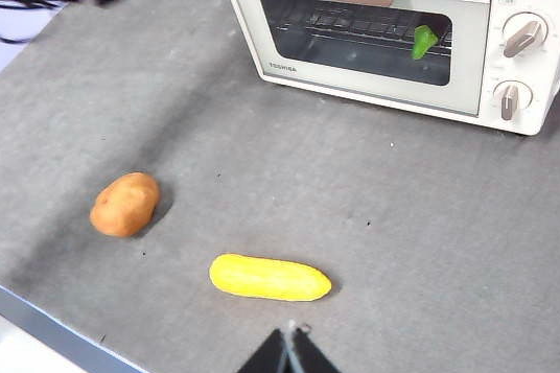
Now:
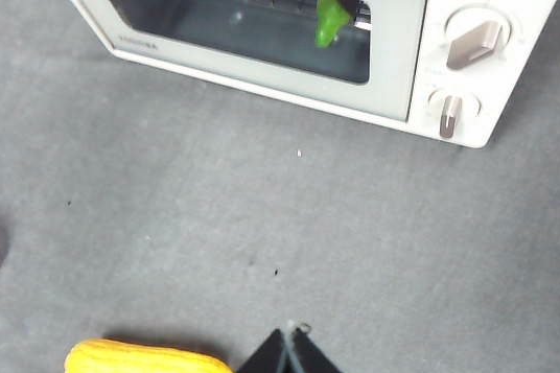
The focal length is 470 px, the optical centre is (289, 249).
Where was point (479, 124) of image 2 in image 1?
[532, 112]
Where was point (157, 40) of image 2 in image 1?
[297, 64]
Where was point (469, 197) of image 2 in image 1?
[527, 175]
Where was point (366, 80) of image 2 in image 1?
[447, 82]
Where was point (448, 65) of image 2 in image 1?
[505, 54]
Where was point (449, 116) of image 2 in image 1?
[508, 98]
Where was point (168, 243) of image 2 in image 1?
[288, 202]
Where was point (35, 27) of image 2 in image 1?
[205, 66]
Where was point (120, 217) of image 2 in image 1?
[254, 185]
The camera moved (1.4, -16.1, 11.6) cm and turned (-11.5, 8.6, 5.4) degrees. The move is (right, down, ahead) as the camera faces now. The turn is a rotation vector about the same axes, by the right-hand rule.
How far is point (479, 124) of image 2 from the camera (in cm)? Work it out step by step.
Same point in image 1: (532, 112)
Lens distortion: small
Without the rotation = (532, 112) rotated by (11.5, -8.6, -5.4) degrees = (446, -6)
Shift in y = -6 - 124 = -130 px
Pixels from centre = -6 - 249 = -255 px
Depth = (focal length × move down - pixels from centre × move ahead) / shift = (470 × (-16.1) - (-255) × 11.6) / (-130) = (-7567 - (-2958)) / (-130) = -4609 / (-130) = 35.5 cm
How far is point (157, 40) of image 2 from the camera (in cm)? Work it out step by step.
Same point in image 1: (297, 64)
Lens distortion: small
Without the rotation = (297, 64) rotated by (11.5, -8.6, -5.4) degrees = (198, -56)
Shift in y = -56 - 40 = -96 px
Pixels from centre = -56 - 249 = -305 px
Depth = (focal length × move down - pixels from centre × move ahead) / shift = (470 × (-16.1) - (-305) × 11.6) / (-96) = (-7567 - (-3538)) / (-96) = -4029 / (-96) = 42.0 cm
